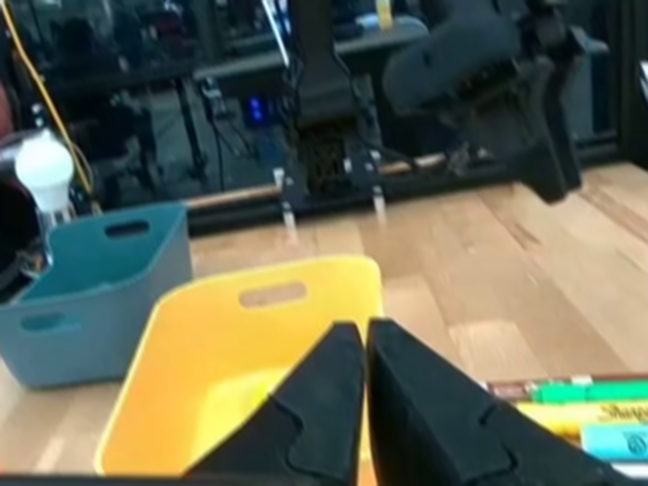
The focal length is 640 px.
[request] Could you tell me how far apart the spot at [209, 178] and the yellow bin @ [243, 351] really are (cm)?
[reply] 323.2
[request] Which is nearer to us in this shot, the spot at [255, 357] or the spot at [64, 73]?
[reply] spot at [255, 357]
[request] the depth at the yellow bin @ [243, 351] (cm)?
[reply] 44.6
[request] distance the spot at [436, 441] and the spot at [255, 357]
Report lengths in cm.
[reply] 39.1
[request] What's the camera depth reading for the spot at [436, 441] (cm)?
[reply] 6.7
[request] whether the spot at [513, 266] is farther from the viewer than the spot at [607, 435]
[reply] Yes.
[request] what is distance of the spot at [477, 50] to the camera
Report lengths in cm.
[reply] 31.4
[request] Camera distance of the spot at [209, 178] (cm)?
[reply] 359.2
